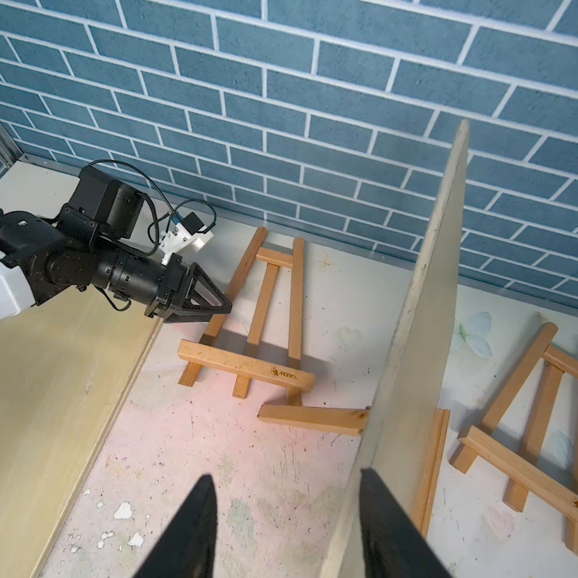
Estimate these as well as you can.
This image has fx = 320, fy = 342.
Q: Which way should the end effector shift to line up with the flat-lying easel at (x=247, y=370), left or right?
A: left
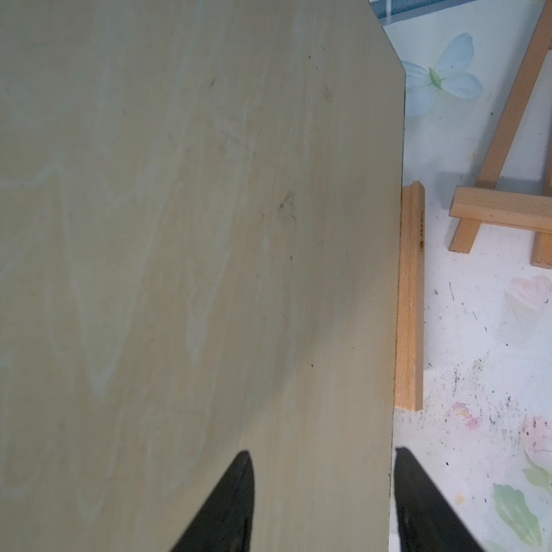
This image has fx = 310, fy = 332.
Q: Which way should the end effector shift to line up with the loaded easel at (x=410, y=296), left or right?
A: right
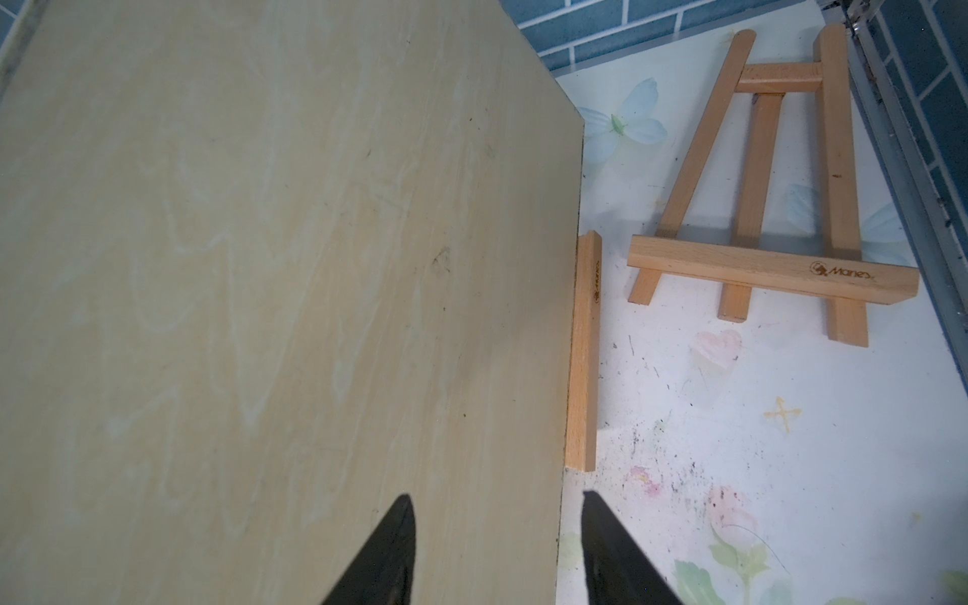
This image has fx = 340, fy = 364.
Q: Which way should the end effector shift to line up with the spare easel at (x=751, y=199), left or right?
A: right
